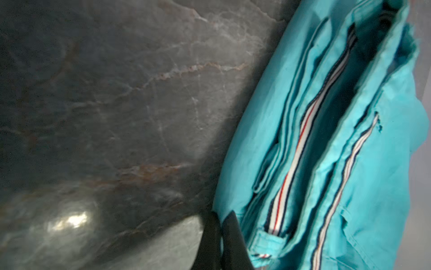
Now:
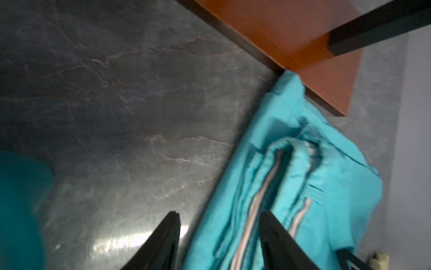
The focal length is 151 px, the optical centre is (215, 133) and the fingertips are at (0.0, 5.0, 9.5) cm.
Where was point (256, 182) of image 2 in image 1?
[319, 77]
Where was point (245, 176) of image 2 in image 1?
[305, 65]
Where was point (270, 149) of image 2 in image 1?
[345, 21]
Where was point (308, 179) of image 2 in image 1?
[385, 83]
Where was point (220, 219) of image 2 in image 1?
[265, 134]
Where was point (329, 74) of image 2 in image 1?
out of view
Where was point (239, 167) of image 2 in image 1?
[297, 51]
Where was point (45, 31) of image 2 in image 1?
out of view
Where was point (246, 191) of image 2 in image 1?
[304, 90]
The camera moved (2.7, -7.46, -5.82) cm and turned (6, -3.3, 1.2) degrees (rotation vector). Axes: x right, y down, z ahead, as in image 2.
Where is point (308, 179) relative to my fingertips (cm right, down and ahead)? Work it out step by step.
Same point in image 1: (385, 83)
Lens distortion: small
With the camera's turn undone = (385, 83) rotated by (-6, 3.3, -1.2) degrees = (399, 93)
Parallax in x = 399 - 308 = 91 px
Pixels from centre = 399 - 215 = 184 px
Depth = (focal length * move right - pixels from centre * move ahead) / parallax = (151 * 2.7 - 184 * (-5.82)) / 91 = (407.7 - (-1070.88)) / 91 = 1478.58 / 91 = 16.2 cm
Right of the camera ≈ 9.9 cm
Down from the camera ≈ 4.7 cm
From the fingertips = (right, down, depth) - fingertips = (9.9, 4.7, 16.2) - (0.0, 5.0, 9.5) = (9.9, -0.3, 6.7) cm
Between the fingers? no
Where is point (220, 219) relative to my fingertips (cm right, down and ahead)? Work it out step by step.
Same point in image 1: (265, 134)
Lens distortion: small
With the camera's turn undone = (265, 134) rotated by (-6, 3.3, -1.2) degrees = (275, 149)
Parallax in y = 149 - 219 = -70 px
Pixels from centre = 149 - 133 = 16 px
Depth = (focal length * move down - pixels from centre * move ahead) / parallax = (151 * (-7.46) - 16 * (-5.82)) / (-70) = (-1126.46 - (-93.12)) / (-70) = -1033.34 / (-70) = 14.8 cm
Right of the camera ≈ 0.4 cm
Down from the camera ≈ 7.9 cm
From the fingertips = (right, down, depth) - fingertips = (0.4, 7.9, 14.8) - (0.0, 5.0, 9.5) = (0.4, 2.9, 5.3) cm
Between the fingers? no
